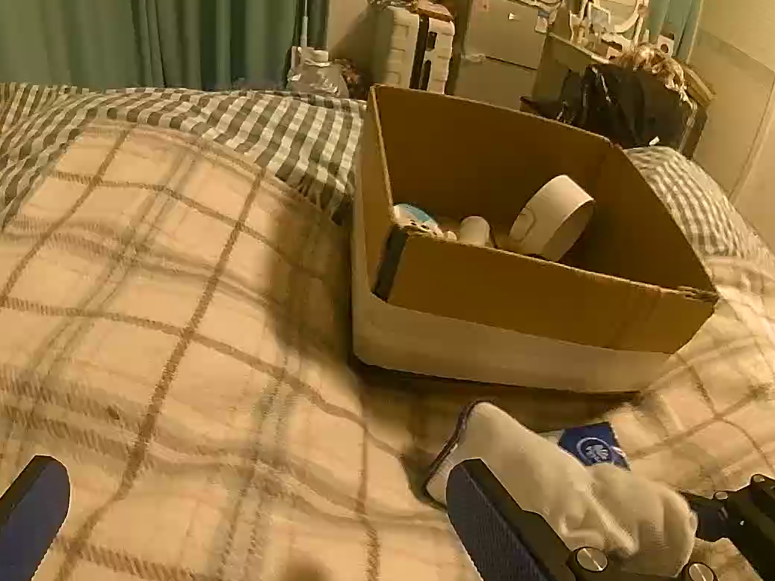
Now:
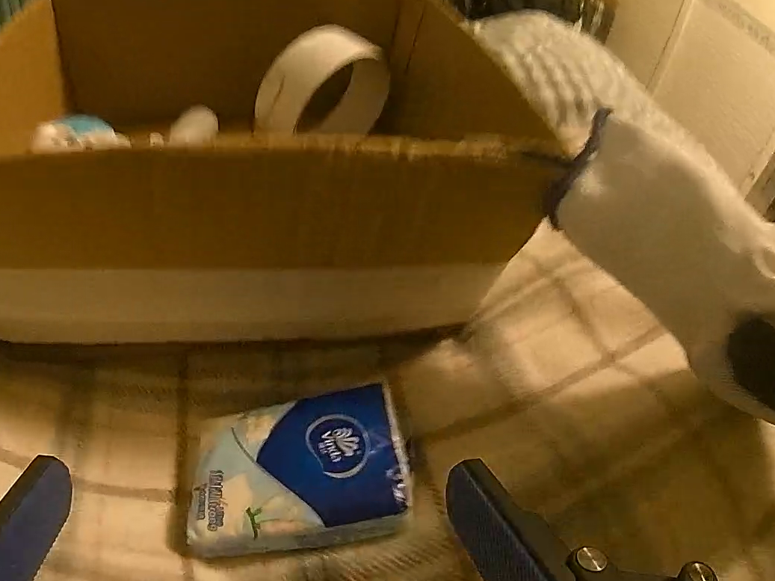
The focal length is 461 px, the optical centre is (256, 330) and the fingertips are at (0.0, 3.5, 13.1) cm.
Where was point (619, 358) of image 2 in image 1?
[724, 416]
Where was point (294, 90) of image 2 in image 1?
[546, 221]
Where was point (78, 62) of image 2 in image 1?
[396, 162]
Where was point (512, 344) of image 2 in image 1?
[666, 405]
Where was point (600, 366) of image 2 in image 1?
[714, 420]
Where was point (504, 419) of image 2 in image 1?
[664, 449]
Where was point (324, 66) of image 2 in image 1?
[567, 207]
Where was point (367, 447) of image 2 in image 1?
[609, 455]
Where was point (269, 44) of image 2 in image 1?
[517, 176]
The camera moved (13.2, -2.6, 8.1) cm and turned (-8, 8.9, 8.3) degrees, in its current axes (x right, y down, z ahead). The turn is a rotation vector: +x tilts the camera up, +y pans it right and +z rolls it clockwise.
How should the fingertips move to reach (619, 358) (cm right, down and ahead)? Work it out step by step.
Same point in image 1: (724, 416)
Lens distortion: too large to triangulate
Estimated depth ≈ 14.6 cm
Right of the camera ≈ 15.0 cm
Down from the camera ≈ 1.1 cm
From the fingertips = (right, down, depth) - fingertips = (15.0, 1.1, 14.6) - (0.0, 3.5, 13.1) = (15.0, -2.4, 1.5) cm
Is that point where the fingertips would close? no
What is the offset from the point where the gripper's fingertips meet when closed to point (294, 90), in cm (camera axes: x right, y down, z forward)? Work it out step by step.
Same point in image 1: (546, 221)
Lens distortion: too large to triangulate
Estimated depth ≈ 20.0 cm
Right of the camera ≈ 1.8 cm
Down from the camera ≈ -11.6 cm
From the fingertips = (right, down, depth) - fingertips = (1.8, -11.6, 20.0) - (0.0, 3.5, 13.1) = (1.8, -15.1, 6.9) cm
Is that point where the fingertips would close? no
